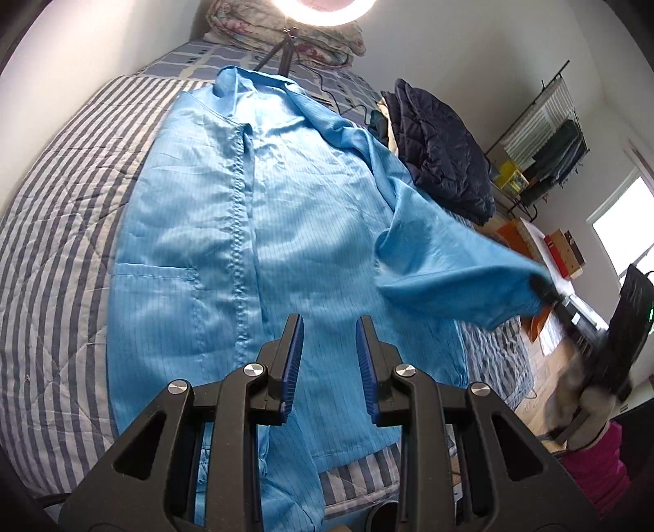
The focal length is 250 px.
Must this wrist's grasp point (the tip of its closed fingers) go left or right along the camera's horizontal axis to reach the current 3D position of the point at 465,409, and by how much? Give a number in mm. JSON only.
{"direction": "right", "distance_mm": 43}

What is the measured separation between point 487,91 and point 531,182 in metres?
1.09

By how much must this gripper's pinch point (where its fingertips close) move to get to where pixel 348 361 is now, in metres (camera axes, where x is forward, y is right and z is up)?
(0.105, 0.020, -0.066)

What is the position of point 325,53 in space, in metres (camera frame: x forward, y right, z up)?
(0.882, -0.013, 0.960)

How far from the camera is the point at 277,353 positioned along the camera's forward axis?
3.53 inches

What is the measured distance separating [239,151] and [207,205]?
0.11m

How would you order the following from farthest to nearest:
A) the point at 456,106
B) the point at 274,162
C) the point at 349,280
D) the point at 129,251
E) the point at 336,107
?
1. the point at 456,106
2. the point at 336,107
3. the point at 274,162
4. the point at 349,280
5. the point at 129,251

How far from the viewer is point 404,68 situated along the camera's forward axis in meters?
1.33

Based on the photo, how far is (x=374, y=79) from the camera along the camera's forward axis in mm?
1402

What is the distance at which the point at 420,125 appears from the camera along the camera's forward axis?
1.495 feet

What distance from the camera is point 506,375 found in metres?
0.35

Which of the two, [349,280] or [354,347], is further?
[349,280]

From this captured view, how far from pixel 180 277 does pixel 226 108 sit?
345mm

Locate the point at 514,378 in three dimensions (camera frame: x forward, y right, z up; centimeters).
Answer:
(35.9, 37.1, -23.7)

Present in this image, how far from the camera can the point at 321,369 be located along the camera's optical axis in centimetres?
22.0

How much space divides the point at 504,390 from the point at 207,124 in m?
0.68

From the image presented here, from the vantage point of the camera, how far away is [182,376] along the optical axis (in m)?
0.16

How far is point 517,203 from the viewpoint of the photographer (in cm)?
215.0

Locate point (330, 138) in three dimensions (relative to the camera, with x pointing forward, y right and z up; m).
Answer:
(0.463, 0.003, 0.243)

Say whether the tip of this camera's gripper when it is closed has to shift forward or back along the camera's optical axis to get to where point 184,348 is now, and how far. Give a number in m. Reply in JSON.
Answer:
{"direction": "forward", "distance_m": 0.040}

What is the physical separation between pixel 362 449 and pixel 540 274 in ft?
0.81

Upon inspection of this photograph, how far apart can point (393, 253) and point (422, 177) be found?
0.632 feet

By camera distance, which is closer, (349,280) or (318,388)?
(318,388)

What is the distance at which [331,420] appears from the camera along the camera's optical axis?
0.641 feet

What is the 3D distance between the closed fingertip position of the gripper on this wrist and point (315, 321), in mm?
117

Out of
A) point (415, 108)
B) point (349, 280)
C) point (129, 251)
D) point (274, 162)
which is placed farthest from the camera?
point (415, 108)

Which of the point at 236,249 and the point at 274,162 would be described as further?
the point at 274,162
